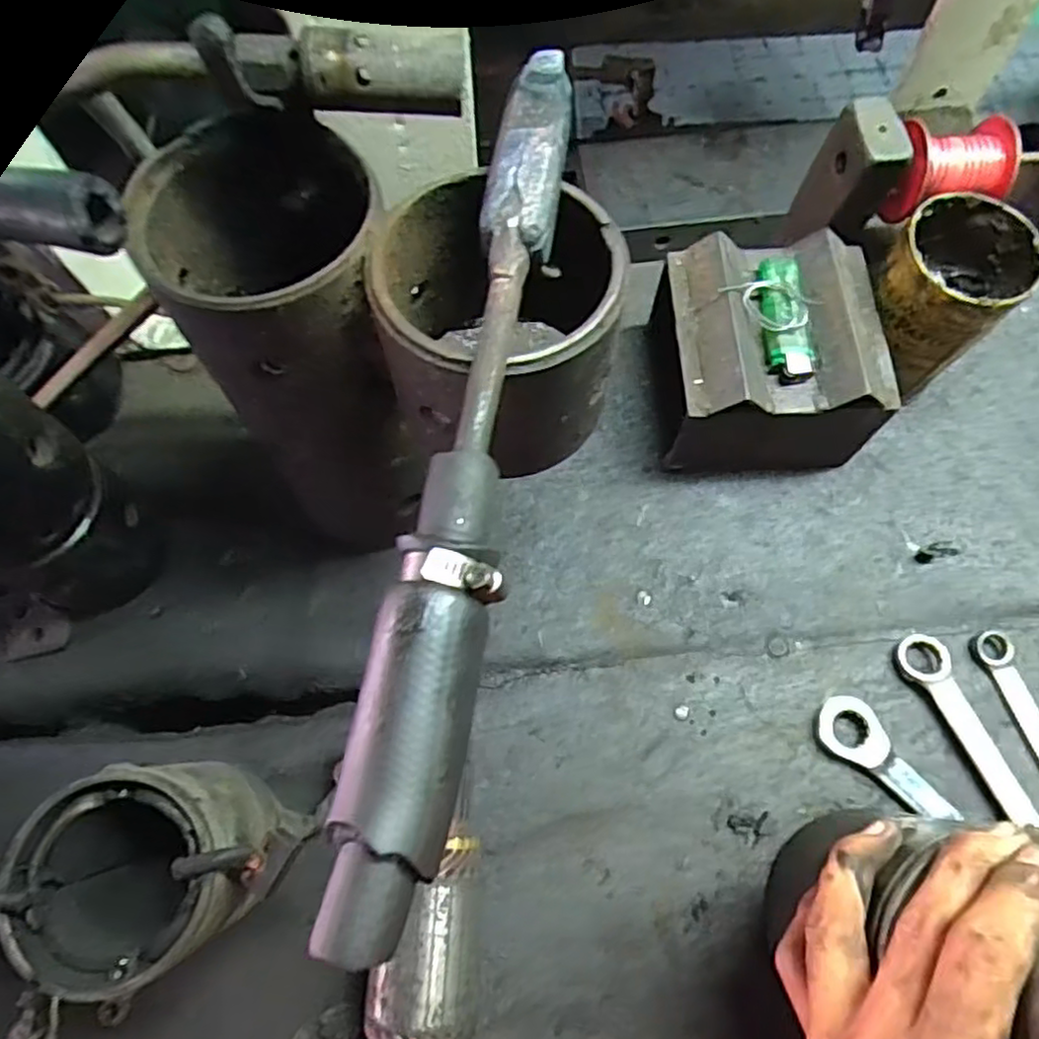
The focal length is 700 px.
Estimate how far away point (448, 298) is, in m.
0.224
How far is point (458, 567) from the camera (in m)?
0.187
